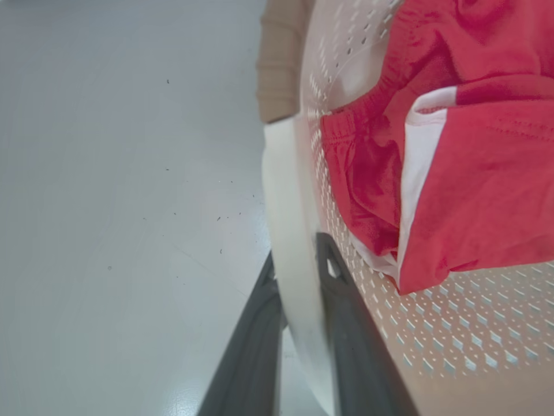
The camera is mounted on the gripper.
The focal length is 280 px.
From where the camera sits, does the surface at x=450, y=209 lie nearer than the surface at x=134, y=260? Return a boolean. true
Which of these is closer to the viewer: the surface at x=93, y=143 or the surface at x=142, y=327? the surface at x=93, y=143
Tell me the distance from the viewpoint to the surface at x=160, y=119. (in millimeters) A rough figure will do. 269 millimetres
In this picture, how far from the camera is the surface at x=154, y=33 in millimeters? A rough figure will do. 247 millimetres
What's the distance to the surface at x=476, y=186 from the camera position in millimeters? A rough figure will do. 128 millimetres
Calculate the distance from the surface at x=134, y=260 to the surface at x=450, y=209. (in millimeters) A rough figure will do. 295 millimetres
